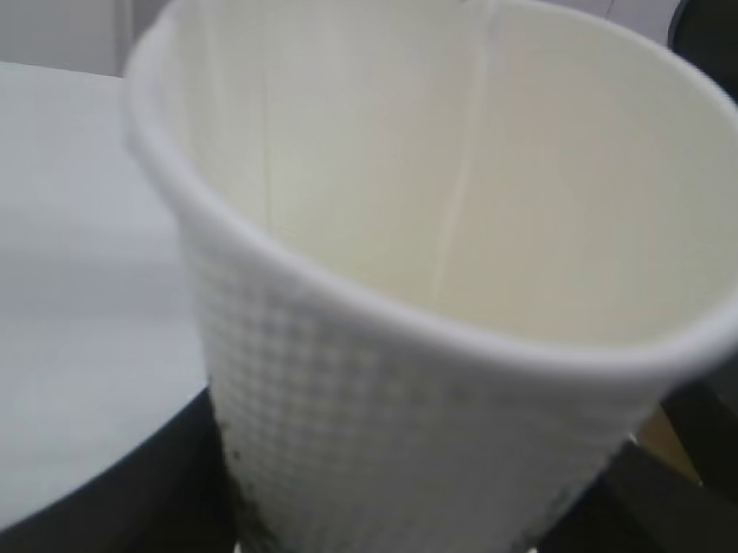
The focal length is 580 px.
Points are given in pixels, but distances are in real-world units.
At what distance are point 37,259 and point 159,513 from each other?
260 mm

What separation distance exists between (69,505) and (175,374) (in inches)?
7.50

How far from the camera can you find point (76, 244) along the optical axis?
301 mm

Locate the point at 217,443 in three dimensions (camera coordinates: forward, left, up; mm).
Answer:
(81, 21, -23)

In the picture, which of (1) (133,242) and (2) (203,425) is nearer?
(2) (203,425)

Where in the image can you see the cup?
(444,232)

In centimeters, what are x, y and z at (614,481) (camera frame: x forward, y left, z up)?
(7.0, -2.9, -2.4)

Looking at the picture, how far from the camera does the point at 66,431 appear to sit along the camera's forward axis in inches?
8.53

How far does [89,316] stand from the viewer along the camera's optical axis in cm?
26.5

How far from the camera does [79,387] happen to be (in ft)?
0.764

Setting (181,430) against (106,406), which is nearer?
(181,430)

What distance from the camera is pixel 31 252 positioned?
0.944 feet

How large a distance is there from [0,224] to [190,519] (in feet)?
0.926

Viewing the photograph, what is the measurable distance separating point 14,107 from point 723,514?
453 millimetres

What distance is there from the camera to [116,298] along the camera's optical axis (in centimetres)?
27.7

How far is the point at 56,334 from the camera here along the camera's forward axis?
25.2 cm

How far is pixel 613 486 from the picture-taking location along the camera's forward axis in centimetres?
6.9

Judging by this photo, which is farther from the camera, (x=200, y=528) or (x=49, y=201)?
(x=49, y=201)
